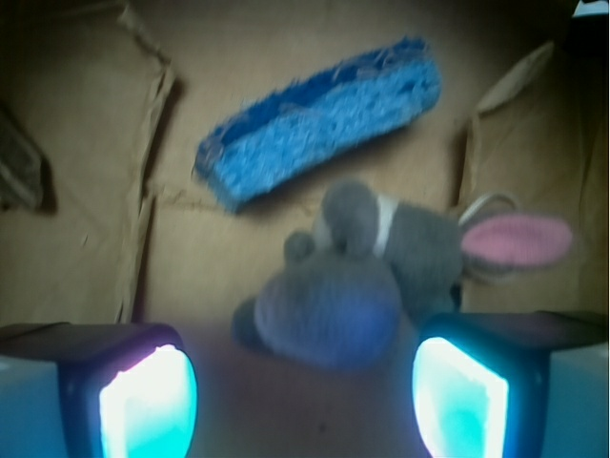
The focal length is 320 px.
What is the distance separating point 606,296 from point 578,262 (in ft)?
0.06

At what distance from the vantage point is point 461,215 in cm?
9.9

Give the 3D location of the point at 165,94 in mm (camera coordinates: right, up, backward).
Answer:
(-39, 44, -97)

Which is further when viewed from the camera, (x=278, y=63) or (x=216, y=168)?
(x=278, y=63)

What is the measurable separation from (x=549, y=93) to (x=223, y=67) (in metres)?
0.11

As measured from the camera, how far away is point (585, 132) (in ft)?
0.33

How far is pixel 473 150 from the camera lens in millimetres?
96

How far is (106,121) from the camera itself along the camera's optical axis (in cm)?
9.7

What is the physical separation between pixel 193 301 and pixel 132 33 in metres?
0.09

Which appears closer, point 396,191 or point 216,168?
point 216,168

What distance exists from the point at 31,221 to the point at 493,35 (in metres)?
0.17

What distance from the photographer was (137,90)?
9.7 centimetres

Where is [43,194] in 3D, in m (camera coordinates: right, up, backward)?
(-0.079, 0.013, -0.096)

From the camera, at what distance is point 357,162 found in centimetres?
10.0

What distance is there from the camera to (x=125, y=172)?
0.10 metres

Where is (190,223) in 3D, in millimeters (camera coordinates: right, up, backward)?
(-31, 3, -99)

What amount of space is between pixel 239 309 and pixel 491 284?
0.268 ft

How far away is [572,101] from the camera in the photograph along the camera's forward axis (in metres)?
0.10

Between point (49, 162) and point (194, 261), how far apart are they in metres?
0.06

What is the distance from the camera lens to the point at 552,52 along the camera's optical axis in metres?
0.10
